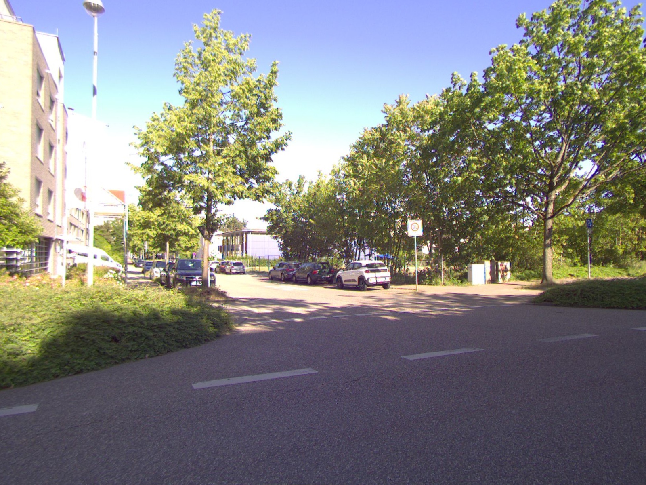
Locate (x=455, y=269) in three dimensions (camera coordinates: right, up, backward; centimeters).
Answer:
(694, -138, -2123)

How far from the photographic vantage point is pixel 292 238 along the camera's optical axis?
38557 mm

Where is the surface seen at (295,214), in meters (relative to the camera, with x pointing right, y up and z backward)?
(-2.95, 2.83, -41.70)

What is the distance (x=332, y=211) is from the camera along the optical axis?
93.2 feet

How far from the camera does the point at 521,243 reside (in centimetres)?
2184

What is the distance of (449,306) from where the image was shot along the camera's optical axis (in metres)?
12.0

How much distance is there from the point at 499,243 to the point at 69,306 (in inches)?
819

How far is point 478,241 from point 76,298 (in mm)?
23255

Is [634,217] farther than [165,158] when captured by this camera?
Yes

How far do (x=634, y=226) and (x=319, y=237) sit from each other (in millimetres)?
23354

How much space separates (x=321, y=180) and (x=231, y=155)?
15096mm

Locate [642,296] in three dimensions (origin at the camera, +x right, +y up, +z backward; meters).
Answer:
(10.01, -1.62, -12.93)

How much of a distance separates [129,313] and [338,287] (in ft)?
48.2

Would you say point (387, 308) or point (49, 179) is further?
point (49, 179)

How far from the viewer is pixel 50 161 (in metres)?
25.2

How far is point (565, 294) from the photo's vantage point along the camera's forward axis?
13644mm

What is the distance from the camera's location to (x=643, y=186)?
73.9 ft

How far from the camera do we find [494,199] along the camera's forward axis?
81.0 feet

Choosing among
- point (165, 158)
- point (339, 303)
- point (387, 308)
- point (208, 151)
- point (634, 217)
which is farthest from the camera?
point (634, 217)

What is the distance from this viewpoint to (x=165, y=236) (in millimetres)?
28251

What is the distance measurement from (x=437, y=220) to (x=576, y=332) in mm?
13070

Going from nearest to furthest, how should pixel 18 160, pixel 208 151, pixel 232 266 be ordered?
1. pixel 208 151
2. pixel 18 160
3. pixel 232 266

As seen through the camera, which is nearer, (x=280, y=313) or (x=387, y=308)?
(x=280, y=313)
